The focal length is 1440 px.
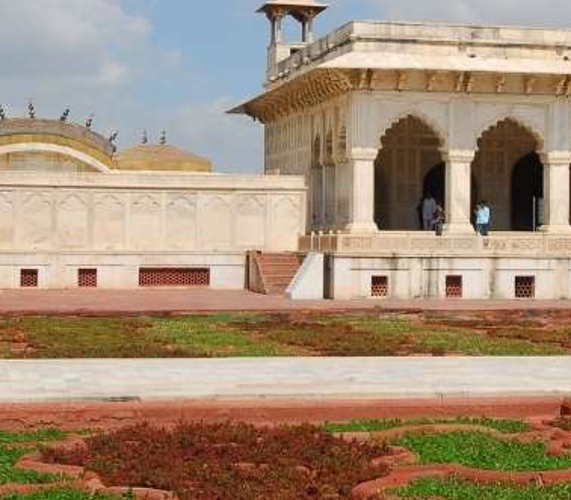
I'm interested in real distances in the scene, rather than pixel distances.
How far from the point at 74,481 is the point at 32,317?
43.3 feet

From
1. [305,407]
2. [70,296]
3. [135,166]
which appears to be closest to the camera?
[305,407]

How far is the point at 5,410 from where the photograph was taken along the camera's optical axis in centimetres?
981

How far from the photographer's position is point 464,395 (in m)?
10.6

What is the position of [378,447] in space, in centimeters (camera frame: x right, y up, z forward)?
(57, -121, 884)

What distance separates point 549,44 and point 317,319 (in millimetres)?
12190

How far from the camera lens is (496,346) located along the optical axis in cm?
1641

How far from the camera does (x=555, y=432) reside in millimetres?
9563

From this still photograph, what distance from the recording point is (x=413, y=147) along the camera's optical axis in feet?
115

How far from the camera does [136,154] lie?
4351 cm

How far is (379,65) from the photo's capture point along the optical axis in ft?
95.9

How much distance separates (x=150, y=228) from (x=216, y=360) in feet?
58.7

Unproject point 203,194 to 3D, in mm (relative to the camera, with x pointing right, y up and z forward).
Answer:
(-1763, 1203, 30901)

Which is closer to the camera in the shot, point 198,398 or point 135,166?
point 198,398

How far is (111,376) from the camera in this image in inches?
453

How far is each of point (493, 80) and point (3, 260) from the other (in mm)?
10944

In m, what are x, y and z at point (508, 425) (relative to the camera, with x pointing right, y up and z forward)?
(1.52, -1.20, 9.80)

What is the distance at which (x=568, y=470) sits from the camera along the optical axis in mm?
8156

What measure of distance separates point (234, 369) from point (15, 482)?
4.44 metres

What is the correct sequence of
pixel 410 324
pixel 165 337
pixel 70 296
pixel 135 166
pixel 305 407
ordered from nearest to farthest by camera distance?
pixel 305 407 < pixel 165 337 < pixel 410 324 < pixel 70 296 < pixel 135 166

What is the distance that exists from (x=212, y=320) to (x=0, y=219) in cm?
1051

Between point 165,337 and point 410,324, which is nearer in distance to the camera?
point 165,337

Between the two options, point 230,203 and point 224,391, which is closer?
point 224,391
